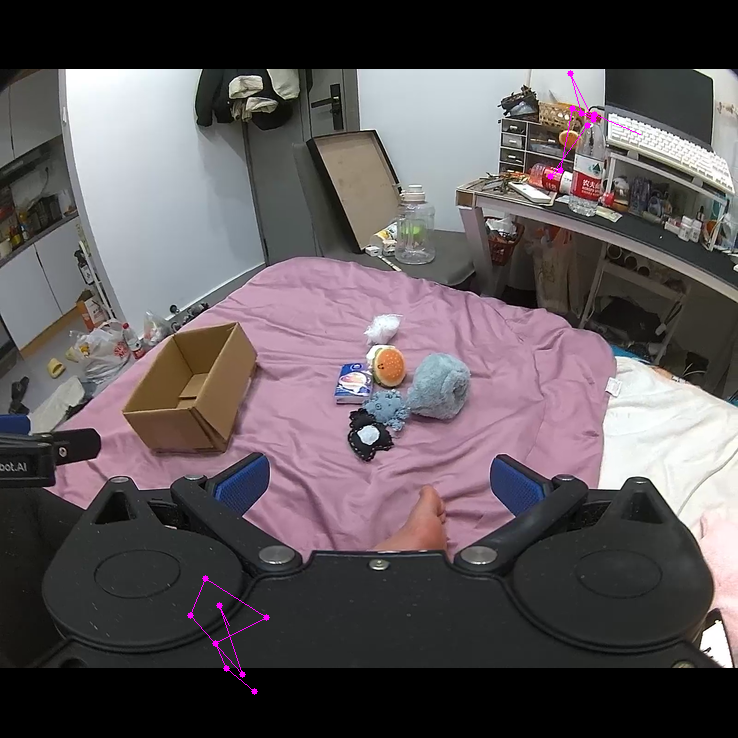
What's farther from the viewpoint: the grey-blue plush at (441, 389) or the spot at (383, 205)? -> I'd go with the spot at (383, 205).
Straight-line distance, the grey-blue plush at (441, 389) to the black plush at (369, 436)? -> Around 112 millimetres, point to point.
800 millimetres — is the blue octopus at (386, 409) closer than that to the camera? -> Yes.
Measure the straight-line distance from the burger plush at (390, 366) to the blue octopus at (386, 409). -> It comes to 72 millimetres.
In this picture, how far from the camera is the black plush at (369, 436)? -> Maybe 444 millimetres.
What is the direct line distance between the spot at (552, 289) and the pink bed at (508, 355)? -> They're about 486 millimetres apart.
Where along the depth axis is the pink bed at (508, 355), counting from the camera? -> Its depth is about 578 millimetres.
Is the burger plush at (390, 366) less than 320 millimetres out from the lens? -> No.
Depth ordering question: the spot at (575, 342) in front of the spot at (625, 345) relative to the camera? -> Yes.
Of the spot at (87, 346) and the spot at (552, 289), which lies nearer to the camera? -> The spot at (552, 289) sits closer.
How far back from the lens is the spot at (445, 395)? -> Approximately 446 millimetres.
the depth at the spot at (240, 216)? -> I'd say 1669 millimetres.
